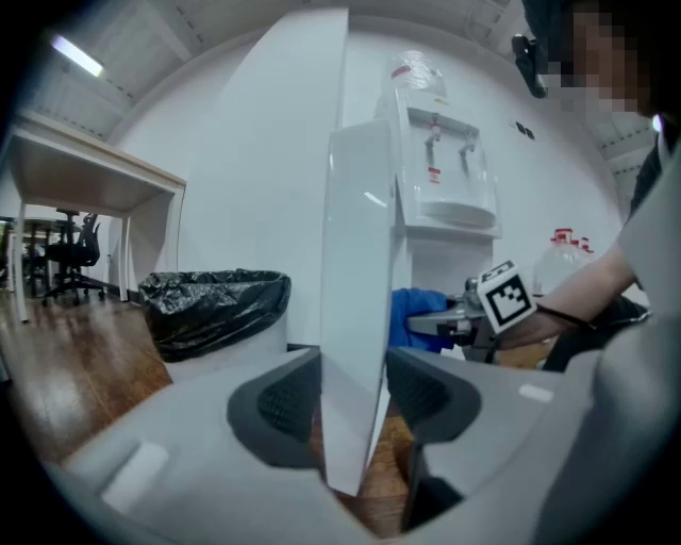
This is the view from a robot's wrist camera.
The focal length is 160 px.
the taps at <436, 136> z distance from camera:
0.301 metres.
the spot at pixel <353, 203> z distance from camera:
0.086 metres.
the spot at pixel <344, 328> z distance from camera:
0.087 metres.
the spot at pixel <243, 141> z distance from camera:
0.374 metres.
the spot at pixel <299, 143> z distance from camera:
0.372 metres.
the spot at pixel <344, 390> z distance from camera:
0.087 metres.
